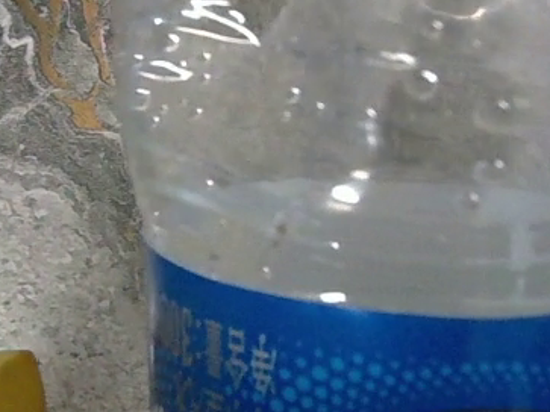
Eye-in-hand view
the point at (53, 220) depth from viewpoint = 0.106 m
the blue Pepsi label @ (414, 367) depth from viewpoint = 0.055 m
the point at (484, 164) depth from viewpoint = 0.100 m
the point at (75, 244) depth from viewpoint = 0.107 m
